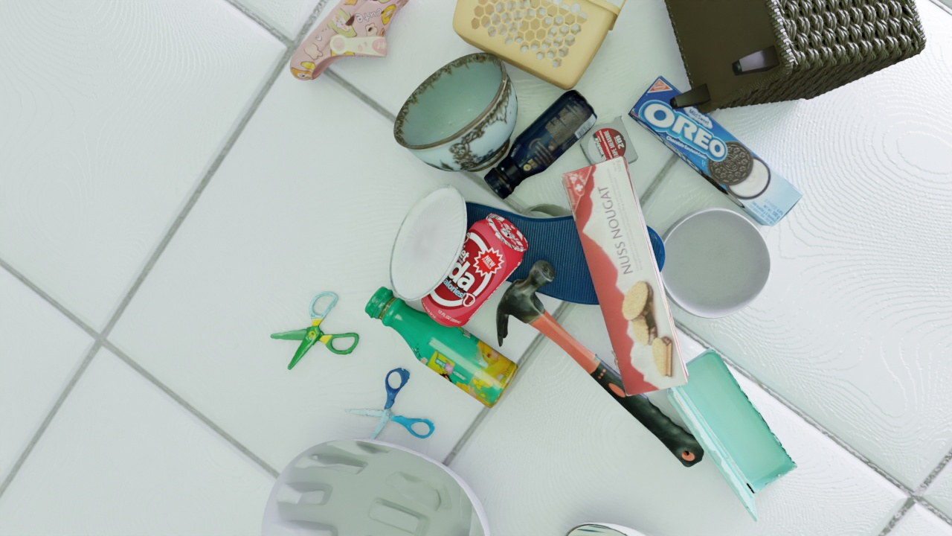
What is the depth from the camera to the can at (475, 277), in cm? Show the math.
Opposite edges: (513, 224), (431, 318)
Actual span across the view ≈ 15.5 cm
Span in pixels = √((513 − 431)² + (318 − 224)²) = 125 px
Focal length ≈ 680 px
Distance = focal length × actual span ÷ span in pixels = 680 × 15.5 ÷ 125 = 84.3 cm
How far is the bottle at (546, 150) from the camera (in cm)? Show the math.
Opposite edges: (492, 190), (587, 101)
Actual span across the view ≈ 16.5 cm
Span in pixels = √((587 − 492)² + (190 − 101)²) = 130 px
Distance = focal length × actual span ÷ span in pixels = 680 × 16.5 ÷ 130 = 86.3 cm
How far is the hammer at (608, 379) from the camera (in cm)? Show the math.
Opposite edges: (530, 269), (692, 465)
Actual span across the view ≈ 32.4 cm
Span in pixels = √((692 − 530)² + (465 − 269)²) = 254 px
Distance = focal length × actual span ÷ span in pixels = 680 × 32.4 ÷ 254 = 86.7 cm
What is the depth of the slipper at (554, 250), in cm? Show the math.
Opposite edges: (466, 229), (664, 258)
Actual span across the view ≈ 25.7 cm
Span in pixels = √((664 − 466)² + (258 − 229)²) = 200 px
Distance = focal length × actual span ÷ span in pixels = 680 × 25.7 ÷ 200 = 87.4 cm
